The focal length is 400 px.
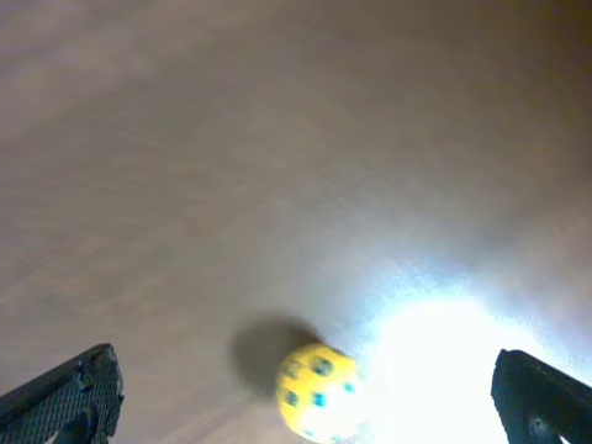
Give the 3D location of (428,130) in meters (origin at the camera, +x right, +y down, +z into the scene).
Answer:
(0.117, -0.080, 0.345)

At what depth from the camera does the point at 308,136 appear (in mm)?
323

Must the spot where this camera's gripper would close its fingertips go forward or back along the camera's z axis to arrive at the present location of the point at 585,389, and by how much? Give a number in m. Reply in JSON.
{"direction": "back", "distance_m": 0.026}

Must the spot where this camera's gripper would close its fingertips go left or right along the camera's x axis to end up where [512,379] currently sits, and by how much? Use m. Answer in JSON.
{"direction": "right", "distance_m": 0.044}

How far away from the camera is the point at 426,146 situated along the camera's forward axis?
345mm

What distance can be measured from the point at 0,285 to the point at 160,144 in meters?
0.146

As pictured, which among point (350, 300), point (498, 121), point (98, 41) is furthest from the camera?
point (498, 121)

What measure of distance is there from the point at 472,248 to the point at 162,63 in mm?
303

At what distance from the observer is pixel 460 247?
35.7 centimetres

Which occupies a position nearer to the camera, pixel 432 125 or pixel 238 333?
pixel 238 333

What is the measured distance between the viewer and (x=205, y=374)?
0.314 m

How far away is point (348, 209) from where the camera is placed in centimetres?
33.3

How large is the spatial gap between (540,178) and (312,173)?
227mm

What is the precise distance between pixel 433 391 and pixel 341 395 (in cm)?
13.4

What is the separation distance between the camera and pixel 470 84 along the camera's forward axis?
1.156ft

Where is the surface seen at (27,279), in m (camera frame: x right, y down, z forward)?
(-0.187, 0.040, 0.285)

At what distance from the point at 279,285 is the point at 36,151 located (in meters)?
0.199

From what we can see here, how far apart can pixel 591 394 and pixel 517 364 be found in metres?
0.018

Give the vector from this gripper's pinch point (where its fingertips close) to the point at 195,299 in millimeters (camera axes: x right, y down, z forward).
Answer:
(-80, 24, 215)

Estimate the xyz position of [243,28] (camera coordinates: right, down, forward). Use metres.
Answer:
(-0.040, -0.149, 0.308)

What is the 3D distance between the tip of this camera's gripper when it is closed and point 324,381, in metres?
0.191

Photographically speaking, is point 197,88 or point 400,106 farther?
point 400,106

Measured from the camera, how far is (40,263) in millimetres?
286

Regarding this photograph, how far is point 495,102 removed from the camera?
1.176 feet

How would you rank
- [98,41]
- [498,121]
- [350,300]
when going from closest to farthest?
[98,41] < [350,300] < [498,121]

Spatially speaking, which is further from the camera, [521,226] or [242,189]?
[521,226]

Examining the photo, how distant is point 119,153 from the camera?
294 mm
